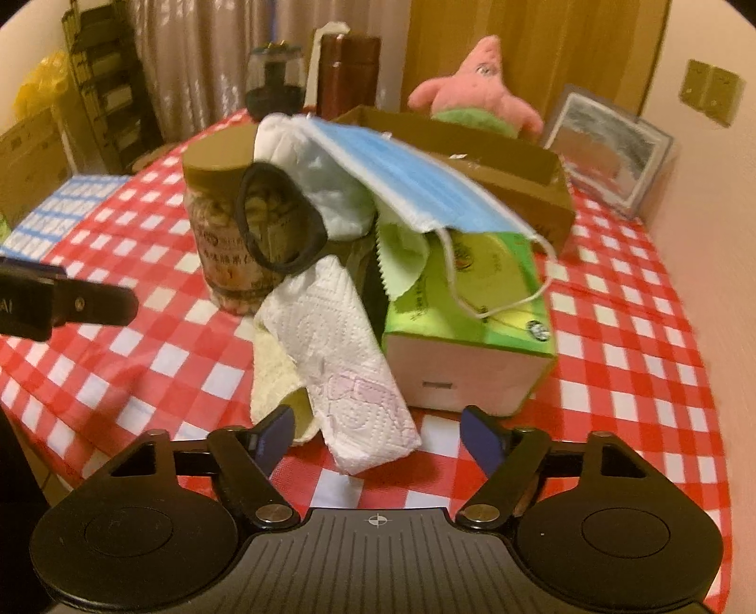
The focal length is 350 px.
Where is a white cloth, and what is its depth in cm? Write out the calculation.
Position in the image: (316, 316)
Edge pixels: (291, 277), (393, 460)
Span in pixels = √((393 − 291)² + (460 − 277)²) = 210 px
Physical span ≈ 12.0 cm
Distance from the camera = focal length × physical span ÷ span in pixels = 350 × 12.0 ÷ 210 = 20.0 cm
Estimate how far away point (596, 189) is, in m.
0.487
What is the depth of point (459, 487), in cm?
20.4
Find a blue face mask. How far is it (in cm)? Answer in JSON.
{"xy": [431, 197], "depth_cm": 16.2}
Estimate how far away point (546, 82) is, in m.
0.520
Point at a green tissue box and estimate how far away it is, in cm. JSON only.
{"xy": [450, 361], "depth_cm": 19.3}
